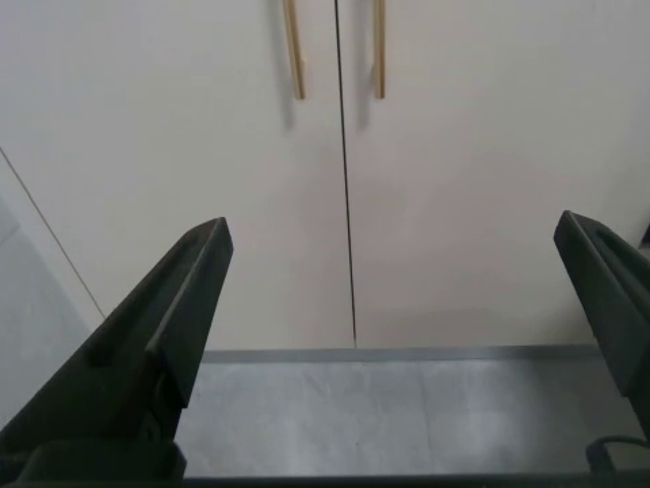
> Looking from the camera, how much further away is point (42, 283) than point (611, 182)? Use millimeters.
127 millimeters.
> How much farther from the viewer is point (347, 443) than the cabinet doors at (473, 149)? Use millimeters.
225 millimeters.
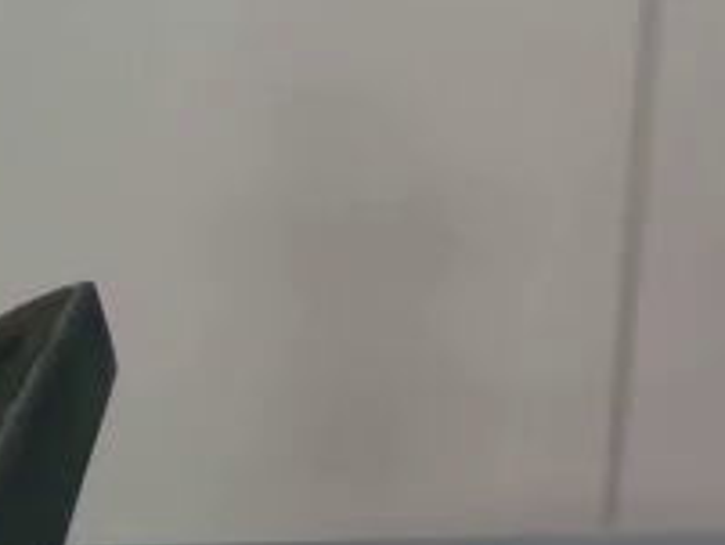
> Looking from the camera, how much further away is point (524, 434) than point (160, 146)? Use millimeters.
101 millimeters.
